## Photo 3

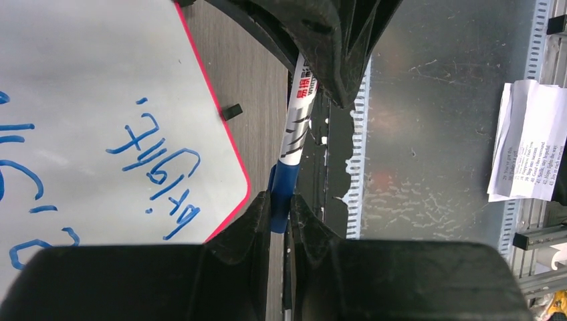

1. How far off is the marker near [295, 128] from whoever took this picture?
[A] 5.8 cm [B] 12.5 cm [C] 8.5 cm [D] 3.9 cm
B
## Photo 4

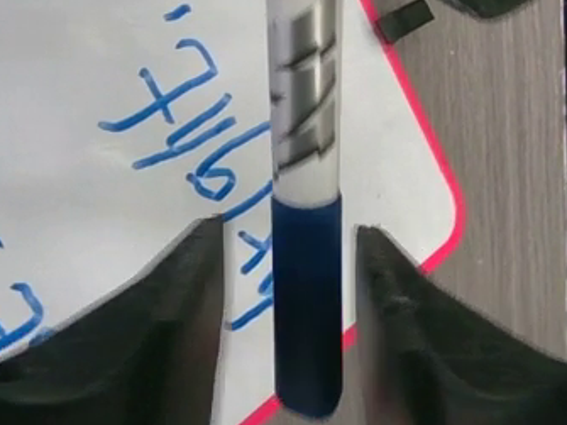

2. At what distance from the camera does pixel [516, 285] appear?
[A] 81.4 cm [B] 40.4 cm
B
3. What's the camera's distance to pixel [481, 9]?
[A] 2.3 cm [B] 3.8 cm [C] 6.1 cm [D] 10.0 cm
D
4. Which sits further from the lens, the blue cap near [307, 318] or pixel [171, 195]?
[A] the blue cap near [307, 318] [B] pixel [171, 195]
B
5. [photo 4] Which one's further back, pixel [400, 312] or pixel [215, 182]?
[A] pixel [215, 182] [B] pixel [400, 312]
A
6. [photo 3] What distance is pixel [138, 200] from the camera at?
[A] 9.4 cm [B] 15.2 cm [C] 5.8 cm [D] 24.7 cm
D
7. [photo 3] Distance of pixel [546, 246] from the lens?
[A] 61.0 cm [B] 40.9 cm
A
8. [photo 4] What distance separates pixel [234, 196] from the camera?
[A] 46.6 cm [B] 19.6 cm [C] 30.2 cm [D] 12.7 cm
C
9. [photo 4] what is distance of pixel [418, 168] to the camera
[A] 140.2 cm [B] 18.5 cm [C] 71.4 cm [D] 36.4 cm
D
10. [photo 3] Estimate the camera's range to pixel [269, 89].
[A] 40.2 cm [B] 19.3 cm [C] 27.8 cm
A
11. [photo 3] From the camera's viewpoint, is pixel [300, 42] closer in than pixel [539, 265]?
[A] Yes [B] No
A
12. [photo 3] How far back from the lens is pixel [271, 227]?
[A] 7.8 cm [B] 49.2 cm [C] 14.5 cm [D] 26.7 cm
C
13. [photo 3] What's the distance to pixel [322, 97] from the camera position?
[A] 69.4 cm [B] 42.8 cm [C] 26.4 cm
B
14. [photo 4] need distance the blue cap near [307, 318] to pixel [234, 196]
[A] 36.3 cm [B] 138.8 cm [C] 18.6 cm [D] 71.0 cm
C
